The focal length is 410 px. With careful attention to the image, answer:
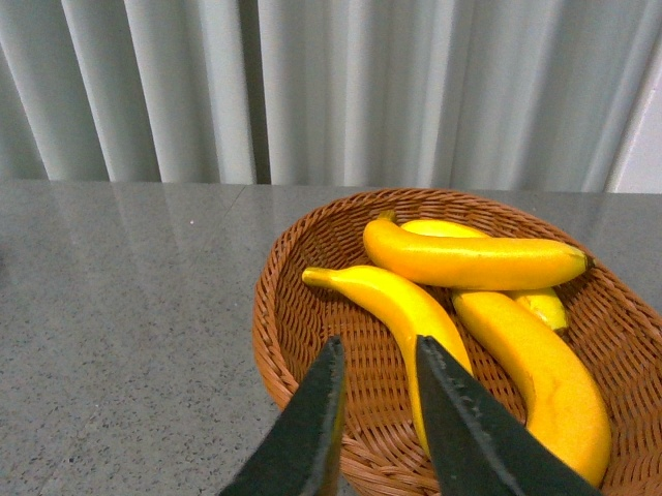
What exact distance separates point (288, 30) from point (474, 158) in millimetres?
339

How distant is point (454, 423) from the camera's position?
0.236 feet

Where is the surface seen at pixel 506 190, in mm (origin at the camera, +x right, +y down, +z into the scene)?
(276, -99, 648)

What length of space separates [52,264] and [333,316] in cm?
31.5

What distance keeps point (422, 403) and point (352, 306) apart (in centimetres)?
27.0

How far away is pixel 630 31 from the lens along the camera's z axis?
537 millimetres

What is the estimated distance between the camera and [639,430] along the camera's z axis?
0.739 feet

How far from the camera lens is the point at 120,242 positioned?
0.48 metres

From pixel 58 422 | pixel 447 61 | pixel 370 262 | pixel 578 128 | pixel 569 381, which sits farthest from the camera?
pixel 578 128

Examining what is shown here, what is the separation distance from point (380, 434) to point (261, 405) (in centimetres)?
8.3

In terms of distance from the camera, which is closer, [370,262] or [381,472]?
[381,472]

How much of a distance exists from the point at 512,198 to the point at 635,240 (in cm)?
16.8

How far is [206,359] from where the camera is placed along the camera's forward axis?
0.32m

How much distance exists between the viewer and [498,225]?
1.339ft

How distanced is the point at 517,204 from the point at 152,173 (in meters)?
0.57

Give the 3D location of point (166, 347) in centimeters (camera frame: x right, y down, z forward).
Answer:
(-13.2, 7.6, 32.7)

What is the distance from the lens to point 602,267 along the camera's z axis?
12.39 inches

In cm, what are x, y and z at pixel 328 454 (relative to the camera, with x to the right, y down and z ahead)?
(-0.1, 3.1, 6.2)

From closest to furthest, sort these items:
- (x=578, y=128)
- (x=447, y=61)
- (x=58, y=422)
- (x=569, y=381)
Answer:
(x=569, y=381) < (x=58, y=422) < (x=447, y=61) < (x=578, y=128)

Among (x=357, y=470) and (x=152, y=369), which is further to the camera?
(x=152, y=369)

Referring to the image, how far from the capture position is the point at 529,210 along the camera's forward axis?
1.897 feet

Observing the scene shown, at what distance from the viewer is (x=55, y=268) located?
429 millimetres

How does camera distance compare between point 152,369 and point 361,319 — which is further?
point 361,319
